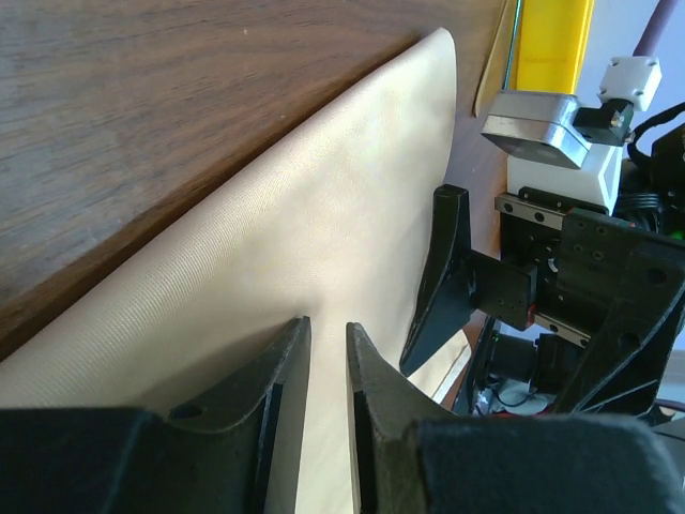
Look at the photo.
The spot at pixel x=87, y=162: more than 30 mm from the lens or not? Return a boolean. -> true
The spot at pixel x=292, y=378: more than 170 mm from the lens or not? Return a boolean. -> false
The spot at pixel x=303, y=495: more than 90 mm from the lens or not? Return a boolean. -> true
